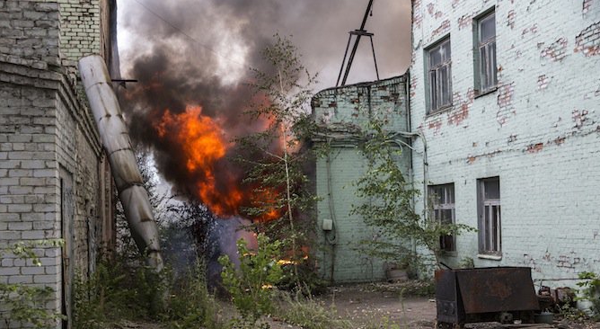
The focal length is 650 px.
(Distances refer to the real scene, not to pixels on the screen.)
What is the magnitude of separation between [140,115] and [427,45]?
907 centimetres

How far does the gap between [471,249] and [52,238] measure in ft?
30.3

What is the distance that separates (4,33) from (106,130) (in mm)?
3932

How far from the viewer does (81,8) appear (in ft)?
40.5

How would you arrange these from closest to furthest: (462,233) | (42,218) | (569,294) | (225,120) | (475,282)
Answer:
(42,218), (475,282), (569,294), (462,233), (225,120)

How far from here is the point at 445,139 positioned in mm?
14367

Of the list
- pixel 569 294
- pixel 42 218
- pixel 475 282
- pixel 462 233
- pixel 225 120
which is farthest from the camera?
pixel 225 120

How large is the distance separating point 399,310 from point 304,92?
18.8 ft

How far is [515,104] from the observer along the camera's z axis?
11.7 meters

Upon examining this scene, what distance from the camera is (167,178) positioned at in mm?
18891

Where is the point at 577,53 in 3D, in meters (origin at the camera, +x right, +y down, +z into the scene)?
(4.35, -1.74, 10.13)

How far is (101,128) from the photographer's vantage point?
36.2ft

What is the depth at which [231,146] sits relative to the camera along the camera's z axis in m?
17.3

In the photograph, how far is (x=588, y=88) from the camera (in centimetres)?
990

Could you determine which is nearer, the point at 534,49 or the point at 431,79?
the point at 534,49

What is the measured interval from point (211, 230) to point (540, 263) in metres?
9.58

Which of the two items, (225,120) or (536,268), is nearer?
(536,268)

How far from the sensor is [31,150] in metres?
6.21

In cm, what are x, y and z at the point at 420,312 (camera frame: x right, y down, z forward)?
(204, 250, 1091)

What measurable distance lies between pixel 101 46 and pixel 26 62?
22.6 feet

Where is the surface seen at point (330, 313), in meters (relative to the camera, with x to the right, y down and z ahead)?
(0.47, 2.33, 10.13)

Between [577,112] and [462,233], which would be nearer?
[577,112]

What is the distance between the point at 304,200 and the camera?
1442cm
